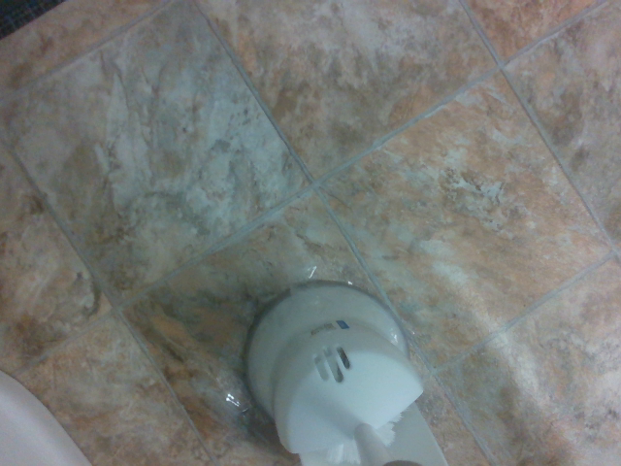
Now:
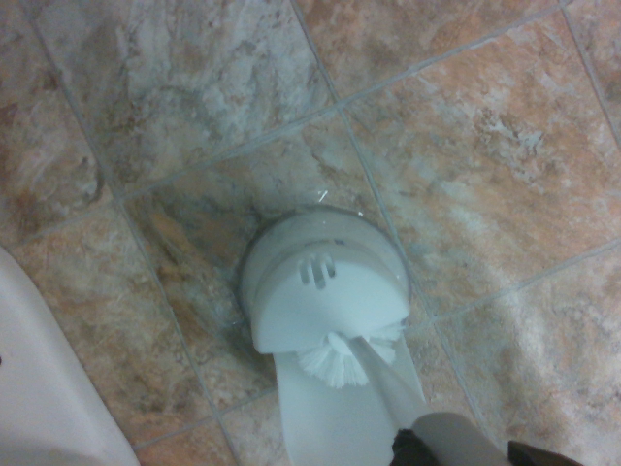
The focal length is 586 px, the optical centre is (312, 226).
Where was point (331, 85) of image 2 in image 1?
[304, 169]
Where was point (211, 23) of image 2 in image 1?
[184, 129]
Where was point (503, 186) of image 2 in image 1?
[476, 237]
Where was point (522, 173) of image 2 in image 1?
[490, 222]
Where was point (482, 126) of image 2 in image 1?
[447, 185]
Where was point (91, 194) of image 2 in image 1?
[90, 307]
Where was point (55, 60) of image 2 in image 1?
[37, 185]
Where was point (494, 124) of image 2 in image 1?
[457, 182]
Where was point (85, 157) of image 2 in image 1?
[79, 272]
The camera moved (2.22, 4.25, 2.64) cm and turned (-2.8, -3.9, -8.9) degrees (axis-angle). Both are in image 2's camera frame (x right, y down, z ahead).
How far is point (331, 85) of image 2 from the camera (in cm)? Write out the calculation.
Match in image 1: (304, 169)
Lens distortion: small
Without the rotation = (304, 169) rotated by (2.8, 3.9, 8.9) degrees = (355, 142)
Shift in y = 142 - 85 = 57 px
Pixels from centre = 142 - 226 = -84 px
Depth = (focal length · move down - pixels from centre · move ahead) / shift = (586 · 4.25 - (-84) · 2.64) / 57 = (2490.5 - (-221.76)) / 57 = 2712.26 / 57 = 47.6 cm
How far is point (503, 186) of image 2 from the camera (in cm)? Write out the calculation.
Match in image 1: (476, 237)
Lens distortion: small
Without the rotation = (476, 237) rotated by (2.8, 3.9, 8.9) degrees = (518, 237)
Shift in y = 237 - 186 = 51 px
Pixels from centre = 237 - 226 = 11 px
Depth = (focal length · move down - pixels from centre · move ahead) / shift = (586 · 4.25 - 11 · 2.64) / 51 = (2490.5 - 29.04) / 51 = 2461.46 / 51 = 48.3 cm
